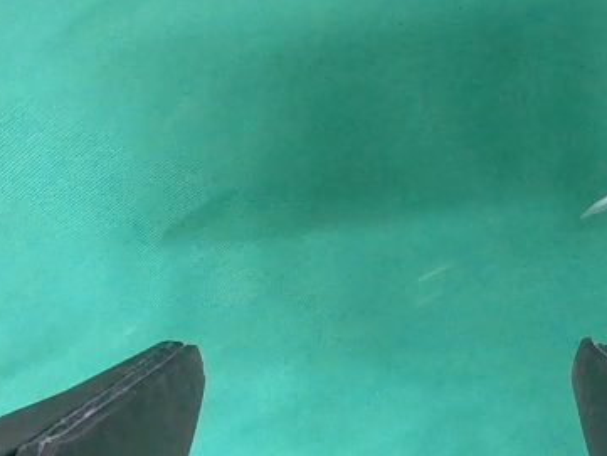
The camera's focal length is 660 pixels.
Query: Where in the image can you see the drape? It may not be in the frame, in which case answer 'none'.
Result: (392, 167)
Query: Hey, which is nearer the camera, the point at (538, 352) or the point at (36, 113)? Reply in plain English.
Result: That's the point at (36, 113).
